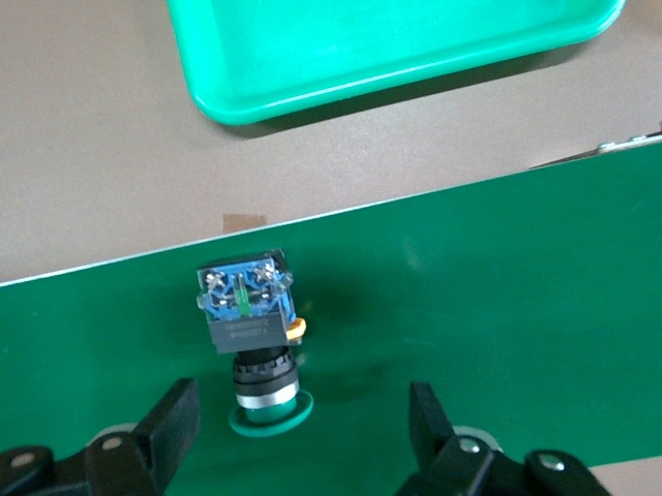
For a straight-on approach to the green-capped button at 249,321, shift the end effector 0.9 inches to the left and 1.3 inches up.
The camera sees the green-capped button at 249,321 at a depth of 6.1 inches.
